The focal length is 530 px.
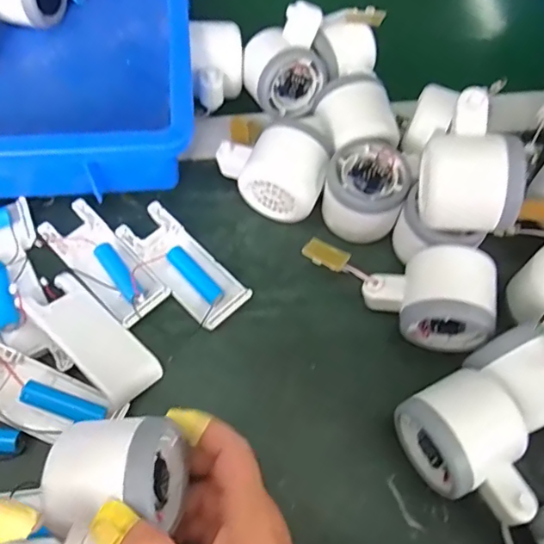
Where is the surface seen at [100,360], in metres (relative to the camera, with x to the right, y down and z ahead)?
(-0.109, 0.056, 0.344)

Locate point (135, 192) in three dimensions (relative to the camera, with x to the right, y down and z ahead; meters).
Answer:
(-0.106, -0.062, 0.417)

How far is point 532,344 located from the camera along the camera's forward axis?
0.307 meters

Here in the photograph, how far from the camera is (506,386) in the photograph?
30.8 cm

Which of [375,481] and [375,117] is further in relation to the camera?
[375,117]

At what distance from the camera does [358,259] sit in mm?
402

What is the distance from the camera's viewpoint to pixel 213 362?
36.1 centimetres

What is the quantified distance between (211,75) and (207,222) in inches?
4.41

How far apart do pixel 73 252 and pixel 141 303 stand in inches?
2.71

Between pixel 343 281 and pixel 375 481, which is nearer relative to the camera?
pixel 375 481

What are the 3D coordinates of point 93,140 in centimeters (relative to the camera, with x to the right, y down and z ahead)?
(-11.5, -8.5, 34.8)

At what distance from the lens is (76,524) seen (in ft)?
0.807

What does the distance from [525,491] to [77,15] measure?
520 millimetres

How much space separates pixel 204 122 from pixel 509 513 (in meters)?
0.352

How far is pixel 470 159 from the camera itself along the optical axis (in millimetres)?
308

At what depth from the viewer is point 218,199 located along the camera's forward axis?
0.418m

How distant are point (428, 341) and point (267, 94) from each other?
0.733 feet

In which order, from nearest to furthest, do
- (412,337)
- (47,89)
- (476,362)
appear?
(476,362) → (412,337) → (47,89)

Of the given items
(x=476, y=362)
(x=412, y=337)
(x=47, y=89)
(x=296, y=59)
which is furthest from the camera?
(x=47, y=89)

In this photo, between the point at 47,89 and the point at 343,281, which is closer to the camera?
the point at 343,281

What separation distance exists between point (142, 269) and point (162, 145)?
0.088 meters

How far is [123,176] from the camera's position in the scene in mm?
409

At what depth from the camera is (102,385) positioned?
1.101 feet
